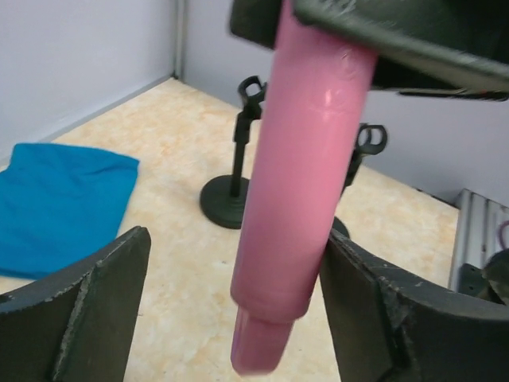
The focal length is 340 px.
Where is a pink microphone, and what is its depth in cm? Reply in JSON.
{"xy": [323, 67], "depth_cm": 9.5}
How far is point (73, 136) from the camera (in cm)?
65.4
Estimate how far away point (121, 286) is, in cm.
11.8
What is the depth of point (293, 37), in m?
0.096
